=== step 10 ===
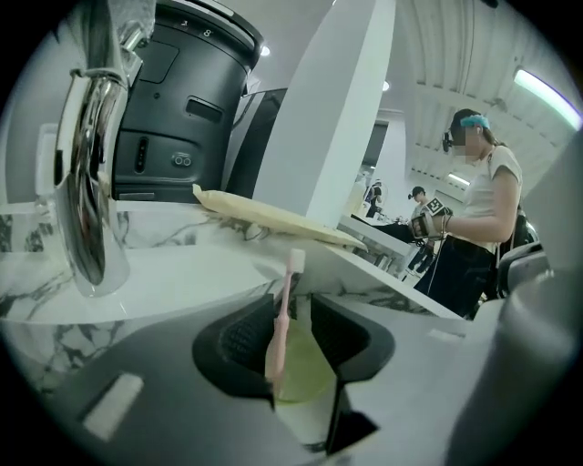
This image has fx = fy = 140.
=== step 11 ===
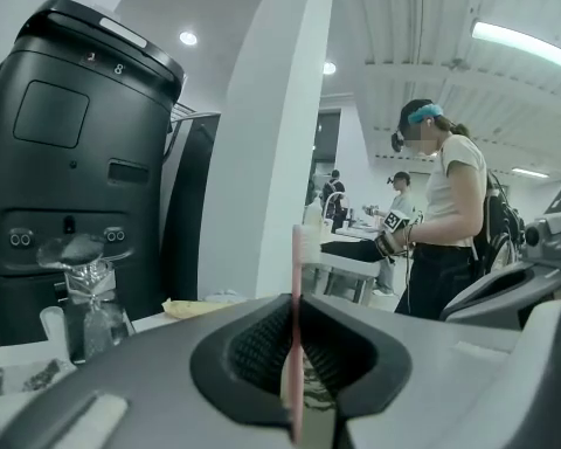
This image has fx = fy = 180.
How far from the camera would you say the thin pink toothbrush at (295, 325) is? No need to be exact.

4 inches

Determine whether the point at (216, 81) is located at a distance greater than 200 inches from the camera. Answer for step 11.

no

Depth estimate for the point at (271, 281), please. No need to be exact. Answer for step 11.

18 inches

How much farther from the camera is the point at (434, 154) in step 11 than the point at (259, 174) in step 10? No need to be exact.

4 inches

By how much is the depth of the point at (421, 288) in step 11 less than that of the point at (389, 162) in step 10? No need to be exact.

117 inches

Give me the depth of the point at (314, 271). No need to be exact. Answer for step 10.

6 inches

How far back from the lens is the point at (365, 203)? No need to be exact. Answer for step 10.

39 inches

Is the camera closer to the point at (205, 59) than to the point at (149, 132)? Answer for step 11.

no

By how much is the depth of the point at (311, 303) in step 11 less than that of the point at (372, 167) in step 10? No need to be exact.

150 inches

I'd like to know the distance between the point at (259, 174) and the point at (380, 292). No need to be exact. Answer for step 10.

18 inches

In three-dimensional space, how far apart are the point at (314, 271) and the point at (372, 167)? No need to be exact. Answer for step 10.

199 inches

